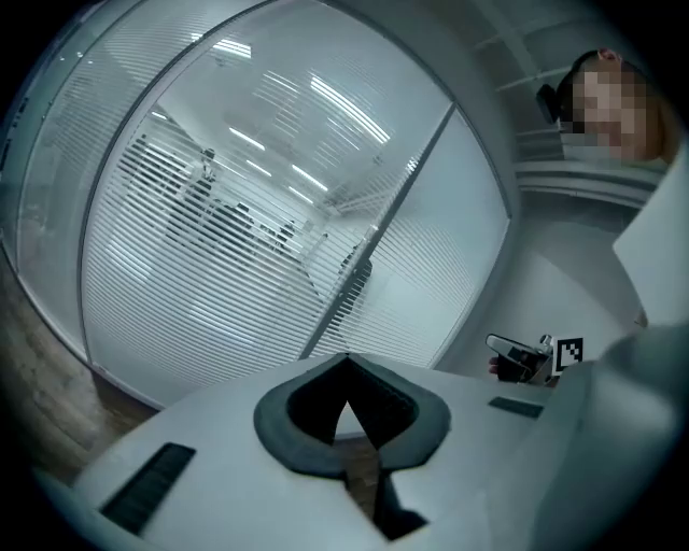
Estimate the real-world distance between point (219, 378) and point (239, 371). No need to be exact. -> It's about 11 cm.
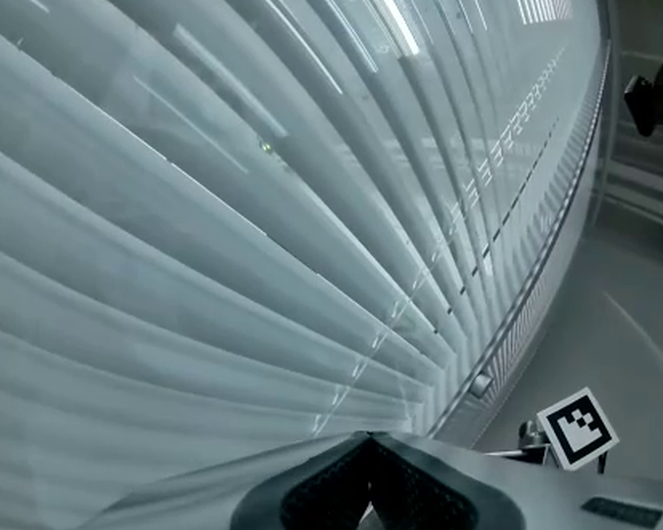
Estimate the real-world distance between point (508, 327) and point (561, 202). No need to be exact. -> It's about 21 cm.
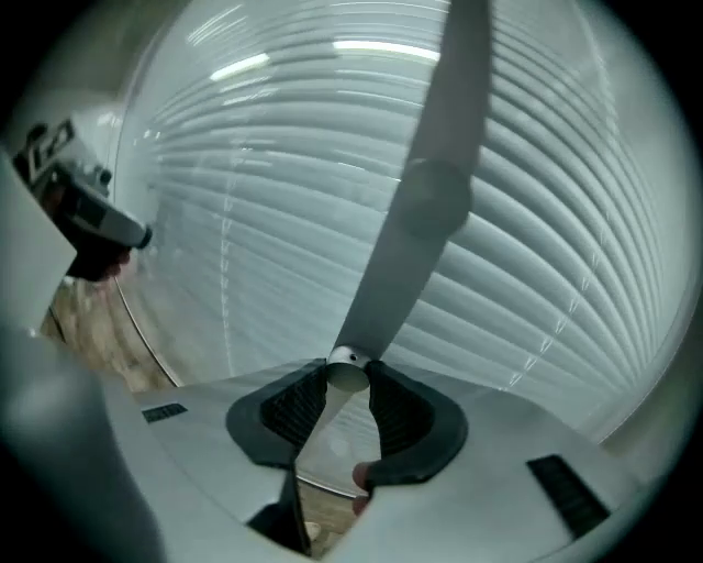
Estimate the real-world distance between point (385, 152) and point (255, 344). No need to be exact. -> It's about 23 cm.
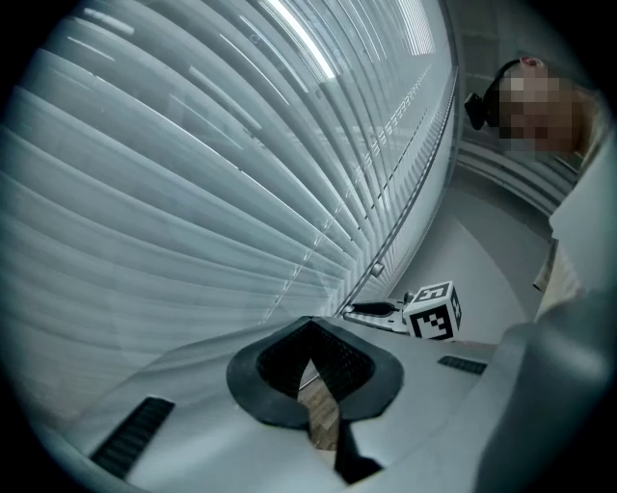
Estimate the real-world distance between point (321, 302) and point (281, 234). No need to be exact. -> It's about 19 cm.
